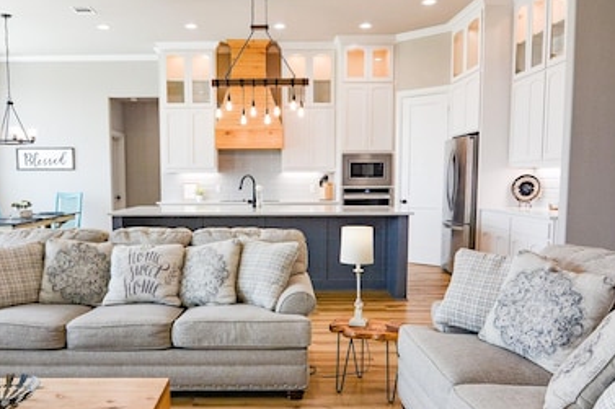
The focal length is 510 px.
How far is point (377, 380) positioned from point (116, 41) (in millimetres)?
6064

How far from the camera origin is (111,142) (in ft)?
25.9

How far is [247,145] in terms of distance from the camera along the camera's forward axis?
732cm

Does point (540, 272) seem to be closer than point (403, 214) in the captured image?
Yes

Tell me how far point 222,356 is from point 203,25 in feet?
16.3

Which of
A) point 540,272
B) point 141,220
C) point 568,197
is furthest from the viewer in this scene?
point 141,220

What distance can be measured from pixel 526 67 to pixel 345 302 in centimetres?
298

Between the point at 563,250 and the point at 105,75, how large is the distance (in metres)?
7.21

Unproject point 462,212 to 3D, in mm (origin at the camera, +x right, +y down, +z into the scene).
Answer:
(1750, 103, 5948)

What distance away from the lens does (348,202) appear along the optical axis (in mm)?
7397

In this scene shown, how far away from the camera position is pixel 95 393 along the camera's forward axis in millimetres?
1969

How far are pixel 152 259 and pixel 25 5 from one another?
419 cm

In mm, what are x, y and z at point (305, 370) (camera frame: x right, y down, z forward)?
(-14, 904, 2725)

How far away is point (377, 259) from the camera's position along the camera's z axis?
5.28 metres

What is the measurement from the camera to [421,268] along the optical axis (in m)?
6.74

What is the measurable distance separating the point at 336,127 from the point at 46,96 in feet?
14.9

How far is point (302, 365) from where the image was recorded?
8.88 ft

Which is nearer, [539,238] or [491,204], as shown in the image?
[539,238]

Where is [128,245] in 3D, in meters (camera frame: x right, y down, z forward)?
(-1.14, 0.26, 3.13)

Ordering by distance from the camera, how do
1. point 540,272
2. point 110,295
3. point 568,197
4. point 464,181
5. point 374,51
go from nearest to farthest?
1. point 540,272
2. point 110,295
3. point 568,197
4. point 464,181
5. point 374,51

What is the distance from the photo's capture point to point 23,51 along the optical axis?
7.40 meters

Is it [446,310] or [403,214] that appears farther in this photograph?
[403,214]

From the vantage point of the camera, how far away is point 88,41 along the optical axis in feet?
23.0
